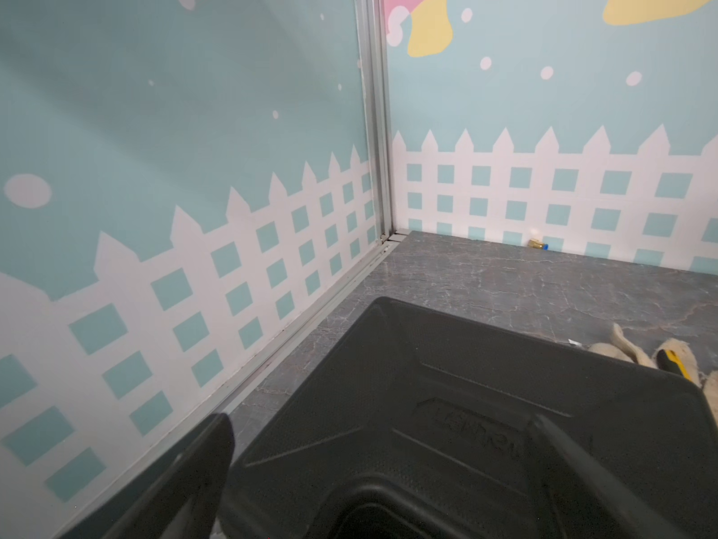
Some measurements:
Tell me the distance between the surface at (650, 408) and the surface at (474, 233). Reply in plain English. Answer: Looks like 15.7 in.
Would you say the surface at (525, 372) sits under 20 in away from the camera? (yes/no) Answer: Yes.
How much farther into the scene does the surface at (474, 233) lie than the surface at (19, 386)? Reply in plain English. Answer: 12.0 in more distance.
Tell me if the surface at (67, 216) is beyond 20 in from the camera. (yes/no) Answer: No.
Could you work out the distance between the surface at (67, 216) and the surface at (19, 386)? Reply in plain English. Answer: roughly 4.6 in
Camera distance of the surface at (166, 111)? Reply in plain English. Answer: 10.7 in or so.
